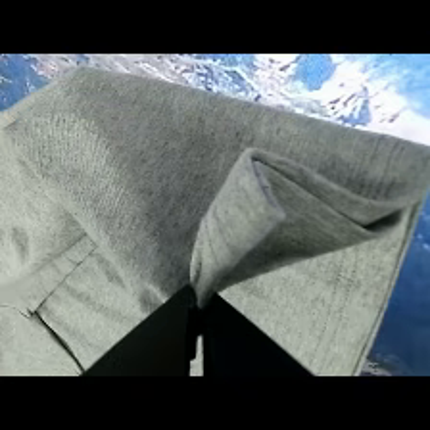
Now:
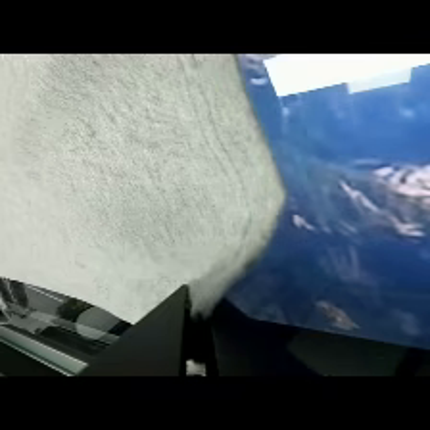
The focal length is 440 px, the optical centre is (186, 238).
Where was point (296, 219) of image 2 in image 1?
out of view
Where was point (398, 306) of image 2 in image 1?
out of view
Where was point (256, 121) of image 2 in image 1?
out of view
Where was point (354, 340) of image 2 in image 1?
out of view
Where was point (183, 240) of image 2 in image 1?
out of view
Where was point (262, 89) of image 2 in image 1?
out of view
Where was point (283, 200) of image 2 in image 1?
out of view
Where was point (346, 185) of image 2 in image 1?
out of view
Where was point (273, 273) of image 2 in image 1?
out of view
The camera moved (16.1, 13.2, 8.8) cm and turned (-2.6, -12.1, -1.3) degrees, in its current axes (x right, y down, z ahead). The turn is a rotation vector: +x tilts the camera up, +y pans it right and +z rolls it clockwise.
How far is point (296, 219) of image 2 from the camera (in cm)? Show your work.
Same point in image 1: out of view, so can't triangulate
Depth by eye ~ 14.5 cm
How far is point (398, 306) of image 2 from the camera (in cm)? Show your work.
Same point in image 1: out of view, so can't triangulate
Depth by eye ~ 14.0 cm
